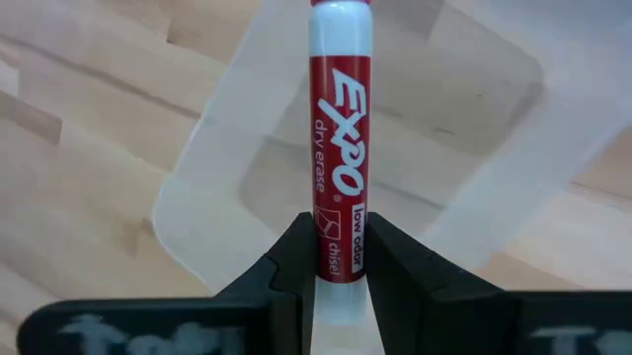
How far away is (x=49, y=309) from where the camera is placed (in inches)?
1.40

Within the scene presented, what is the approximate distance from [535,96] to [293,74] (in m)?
0.127

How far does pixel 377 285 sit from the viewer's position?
90 mm

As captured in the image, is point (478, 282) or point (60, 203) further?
point (60, 203)

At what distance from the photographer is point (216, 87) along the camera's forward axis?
0.210 metres

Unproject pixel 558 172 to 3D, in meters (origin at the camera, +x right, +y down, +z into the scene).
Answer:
(0.122, -0.002, 0.159)

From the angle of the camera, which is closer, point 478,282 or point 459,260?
point 478,282

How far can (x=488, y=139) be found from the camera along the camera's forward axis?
165mm

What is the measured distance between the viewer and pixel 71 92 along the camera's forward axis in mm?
250

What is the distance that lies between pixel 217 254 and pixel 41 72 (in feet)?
0.678

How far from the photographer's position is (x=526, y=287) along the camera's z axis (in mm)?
172

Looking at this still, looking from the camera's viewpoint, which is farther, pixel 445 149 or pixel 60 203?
pixel 60 203

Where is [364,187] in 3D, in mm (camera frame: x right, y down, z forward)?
(14, 3, 92)

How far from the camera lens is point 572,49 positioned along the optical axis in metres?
0.148

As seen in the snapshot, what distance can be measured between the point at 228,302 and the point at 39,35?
0.323 meters

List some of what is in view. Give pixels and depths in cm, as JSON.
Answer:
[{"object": "red marker", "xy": [339, 168], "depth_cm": 8.9}]

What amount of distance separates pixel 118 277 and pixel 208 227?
10.8cm

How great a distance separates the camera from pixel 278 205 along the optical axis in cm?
20.9
